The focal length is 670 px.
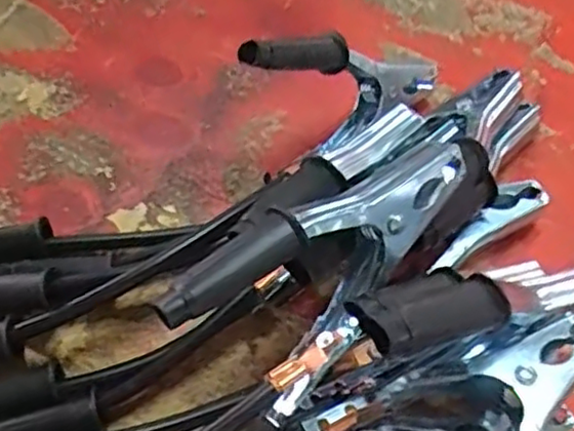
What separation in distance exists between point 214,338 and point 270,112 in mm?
157

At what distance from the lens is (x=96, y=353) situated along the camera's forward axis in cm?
33.6

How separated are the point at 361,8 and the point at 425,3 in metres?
0.049

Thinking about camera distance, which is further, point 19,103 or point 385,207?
point 19,103

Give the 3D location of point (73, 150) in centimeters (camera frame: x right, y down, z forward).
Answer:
(-12.9, -3.9, 39.9)

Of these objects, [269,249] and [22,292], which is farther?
[22,292]

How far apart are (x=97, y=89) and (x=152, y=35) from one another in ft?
0.196

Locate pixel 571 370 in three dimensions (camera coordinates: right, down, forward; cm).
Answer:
(11.8, 6.5, 29.1)

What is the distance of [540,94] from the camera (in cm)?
46.0

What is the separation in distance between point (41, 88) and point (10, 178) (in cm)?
7.0

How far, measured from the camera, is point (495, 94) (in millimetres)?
379

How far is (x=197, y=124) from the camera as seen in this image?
0.418m

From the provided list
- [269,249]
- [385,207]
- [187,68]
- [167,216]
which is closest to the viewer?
[269,249]

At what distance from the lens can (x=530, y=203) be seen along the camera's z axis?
14.99 inches

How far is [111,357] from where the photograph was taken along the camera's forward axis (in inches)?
13.23

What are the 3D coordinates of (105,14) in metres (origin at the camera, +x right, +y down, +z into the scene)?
(-0.128, -0.140, 0.466)

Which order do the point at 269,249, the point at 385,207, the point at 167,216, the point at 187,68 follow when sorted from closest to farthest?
the point at 269,249 < the point at 385,207 < the point at 167,216 < the point at 187,68

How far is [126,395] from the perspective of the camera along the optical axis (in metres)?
0.317

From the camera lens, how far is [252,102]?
431mm

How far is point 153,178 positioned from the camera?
39.3 cm

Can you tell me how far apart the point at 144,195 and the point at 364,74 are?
0.148 metres

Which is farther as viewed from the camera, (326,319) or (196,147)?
(196,147)

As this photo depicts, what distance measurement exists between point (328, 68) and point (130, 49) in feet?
0.487
